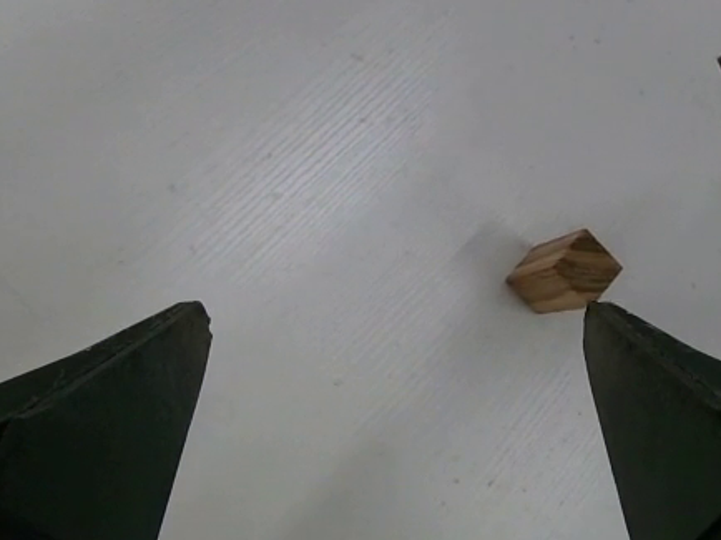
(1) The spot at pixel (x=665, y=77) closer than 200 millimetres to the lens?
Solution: No.
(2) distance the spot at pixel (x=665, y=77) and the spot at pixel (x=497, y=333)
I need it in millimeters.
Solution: 213 millimetres.
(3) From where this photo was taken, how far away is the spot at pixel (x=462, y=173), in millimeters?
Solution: 376 millimetres.
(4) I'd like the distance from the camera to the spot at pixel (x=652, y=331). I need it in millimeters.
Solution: 116 millimetres.
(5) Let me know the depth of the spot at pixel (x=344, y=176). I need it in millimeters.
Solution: 362 millimetres.
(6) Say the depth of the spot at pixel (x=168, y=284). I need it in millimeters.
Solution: 336 millimetres.
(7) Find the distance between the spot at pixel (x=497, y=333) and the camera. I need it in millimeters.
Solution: 368 millimetres.
